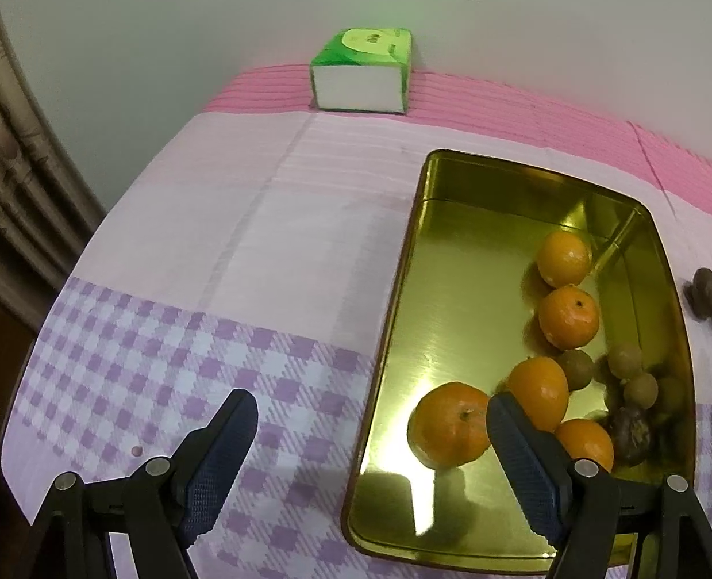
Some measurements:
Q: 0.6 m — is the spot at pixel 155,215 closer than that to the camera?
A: yes
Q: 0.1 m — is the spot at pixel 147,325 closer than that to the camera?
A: no
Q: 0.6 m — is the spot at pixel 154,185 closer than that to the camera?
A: yes
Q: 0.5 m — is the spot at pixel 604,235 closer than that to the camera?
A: yes
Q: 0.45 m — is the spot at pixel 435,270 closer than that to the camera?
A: yes
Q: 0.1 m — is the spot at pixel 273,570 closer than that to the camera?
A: no
